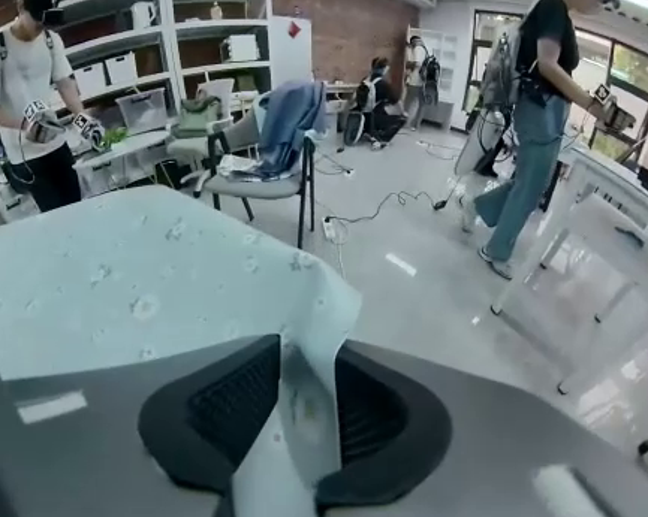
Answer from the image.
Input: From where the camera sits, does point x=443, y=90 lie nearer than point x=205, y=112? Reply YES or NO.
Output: NO
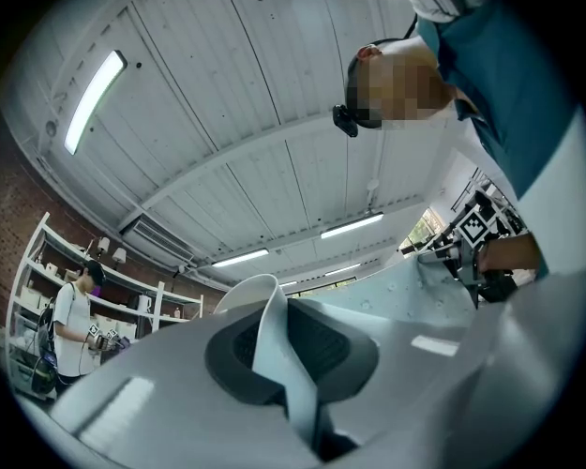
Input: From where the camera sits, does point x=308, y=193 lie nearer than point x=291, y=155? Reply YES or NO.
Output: NO
